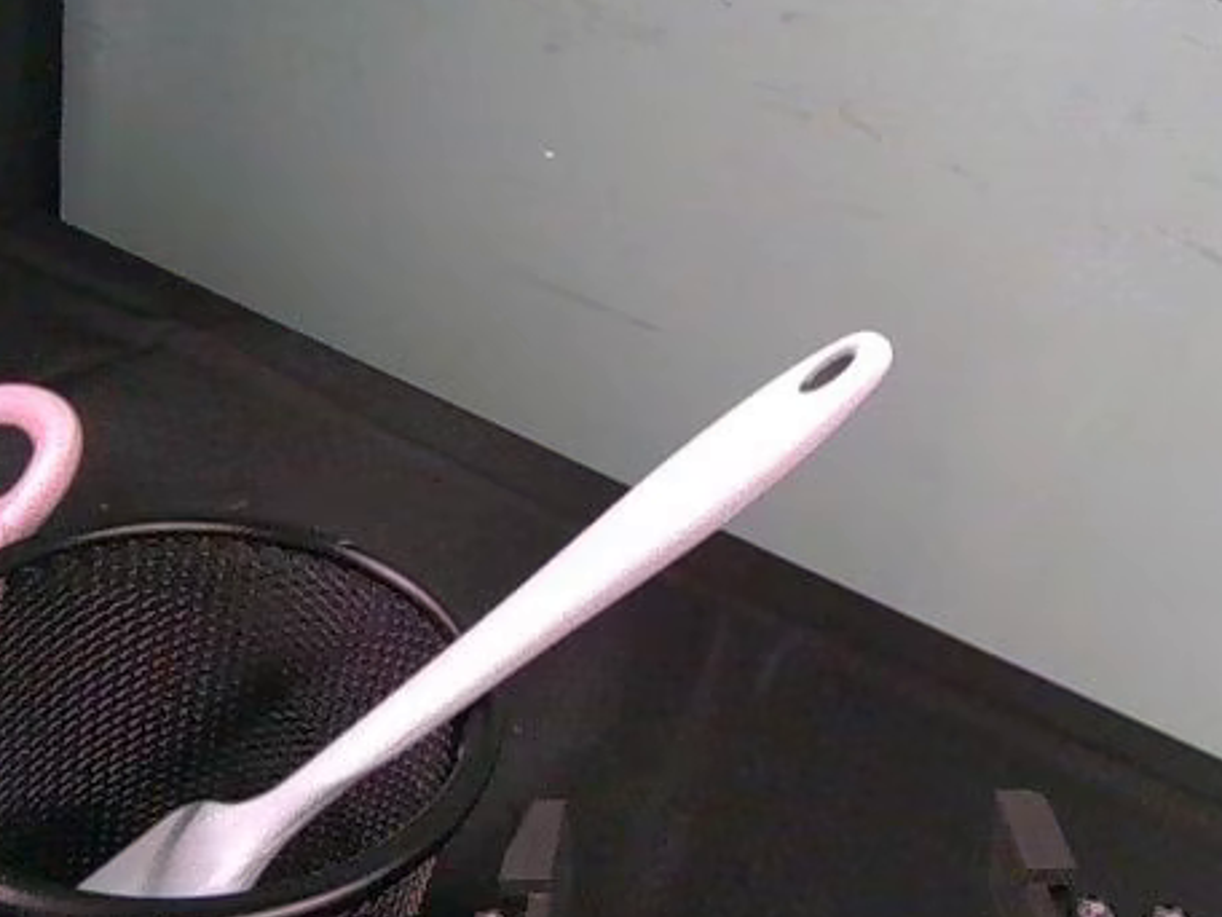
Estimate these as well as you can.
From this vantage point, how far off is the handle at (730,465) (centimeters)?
Somewhere near 16.8cm.
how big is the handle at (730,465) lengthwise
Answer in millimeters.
Approximately 133mm.
